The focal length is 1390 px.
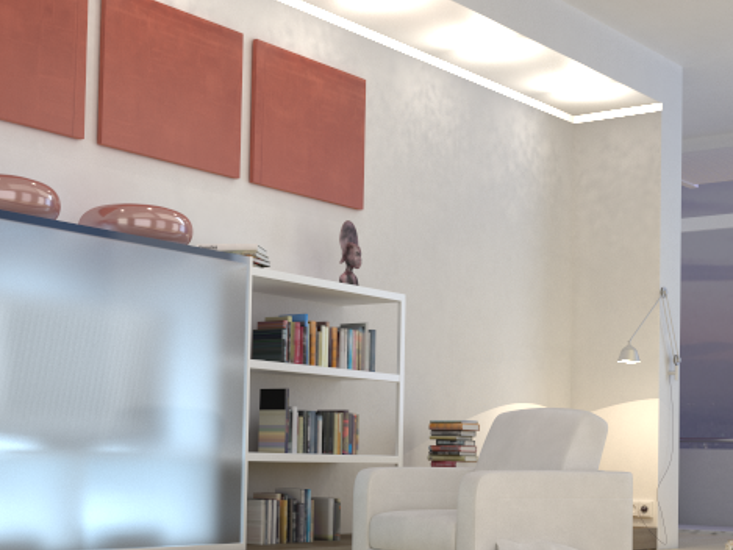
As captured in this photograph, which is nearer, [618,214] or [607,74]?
[607,74]

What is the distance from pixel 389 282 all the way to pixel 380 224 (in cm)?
36

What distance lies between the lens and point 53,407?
556cm

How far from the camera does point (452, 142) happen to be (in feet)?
30.6

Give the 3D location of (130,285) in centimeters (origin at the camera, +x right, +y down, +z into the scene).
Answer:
(-102, 4, 596)

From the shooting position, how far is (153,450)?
5.99m

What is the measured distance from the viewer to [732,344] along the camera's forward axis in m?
16.6

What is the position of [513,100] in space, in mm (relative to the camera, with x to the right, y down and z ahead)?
(1035, -1223, 9997)

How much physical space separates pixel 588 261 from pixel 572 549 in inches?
197

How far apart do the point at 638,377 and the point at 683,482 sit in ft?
13.1

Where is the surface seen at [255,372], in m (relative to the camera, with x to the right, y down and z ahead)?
(-0.61, 0.54, 7.58)

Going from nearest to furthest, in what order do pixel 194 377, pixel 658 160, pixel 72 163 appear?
pixel 194 377 < pixel 72 163 < pixel 658 160

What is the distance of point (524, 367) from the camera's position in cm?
991

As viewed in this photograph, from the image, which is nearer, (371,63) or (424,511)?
(424,511)

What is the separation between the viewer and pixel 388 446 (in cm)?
854

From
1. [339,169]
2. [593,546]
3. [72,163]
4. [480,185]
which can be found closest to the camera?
[593,546]

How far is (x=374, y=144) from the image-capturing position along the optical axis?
862 centimetres

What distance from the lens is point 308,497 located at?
727cm

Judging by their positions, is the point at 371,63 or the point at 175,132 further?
the point at 371,63

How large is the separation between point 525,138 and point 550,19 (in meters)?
1.26

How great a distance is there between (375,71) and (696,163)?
574 centimetres

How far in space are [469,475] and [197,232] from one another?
2395 millimetres

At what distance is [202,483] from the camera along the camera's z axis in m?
6.22
